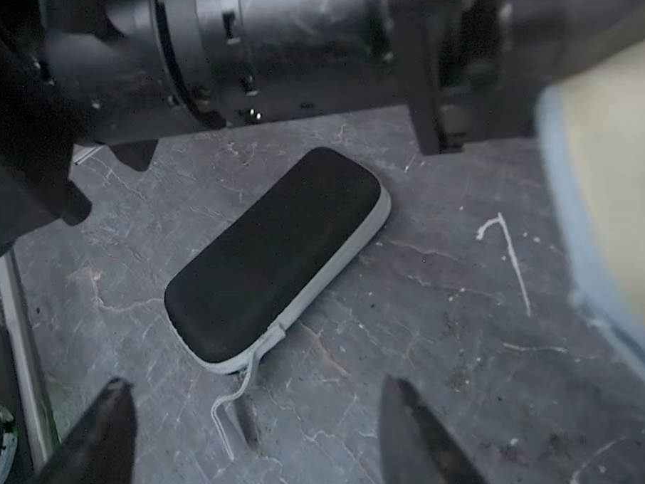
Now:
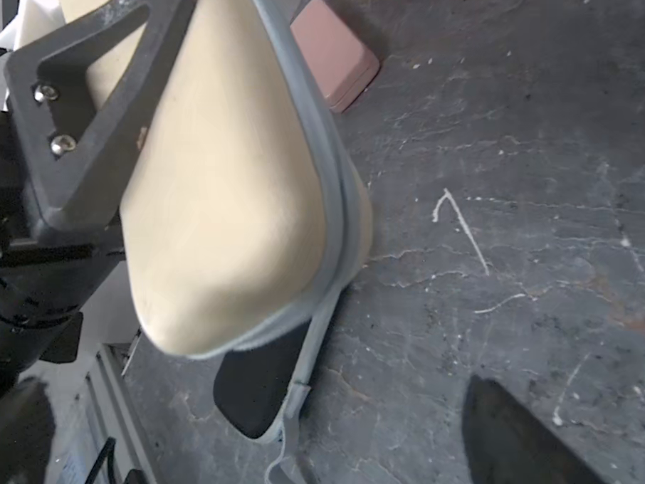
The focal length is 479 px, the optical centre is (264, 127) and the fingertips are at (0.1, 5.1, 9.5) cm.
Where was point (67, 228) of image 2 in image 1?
[576, 36]
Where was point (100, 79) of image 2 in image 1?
out of view
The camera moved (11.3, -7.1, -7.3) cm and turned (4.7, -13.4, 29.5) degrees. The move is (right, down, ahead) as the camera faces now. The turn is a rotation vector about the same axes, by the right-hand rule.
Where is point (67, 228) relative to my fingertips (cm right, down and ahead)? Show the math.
Match in image 1: (576, 36)
Lens distortion: small
With the camera's turn undone = (576, 36) rotated by (-4.7, 13.4, -29.5) degrees = (652, -133)
Parallax in x = 652 − 67 = 585 px
Pixels from centre = 652 − 264 = 388 px
Depth = (focal length × move right − pixels from centre × move ahead) ÷ parallax = (479 × 11.3 − 388 × (-7.3)) ÷ 585 = (5412.7 − (-2832.4)) ÷ 585 = 8245.1 ÷ 585 = 14.1 cm
Right of the camera ≈ -5.8 cm
Down from the camera ≈ 2.8 cm
Offset = (right, down, depth) − fingertips = (-5.8, 2.8, 14.1) − (0.1, 5.1, 9.5) = (-5.9, -2.3, 4.6) cm
Between the fingers? no
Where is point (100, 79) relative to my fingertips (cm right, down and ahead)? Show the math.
Match in image 1: out of view, so can't triangulate
Estimated depth ≈ 15.4 cm
Right of the camera = (x − centre x) × depth ÷ focal length = (100 − 264) × 15.4 ÷ 479 = -5.3 cm
Down from the camera = (y − centre y) × depth ÷ focal length = (79 − 127) × 15.4 ÷ 479 = -1.5 cm
Offset = (right, down, depth) − fingertips = (-5.3, -1.5, 15.4) − (0.1, 5.1, 9.5) = (-5.4, -6.6, 5.9) cm
Between the fingers? no
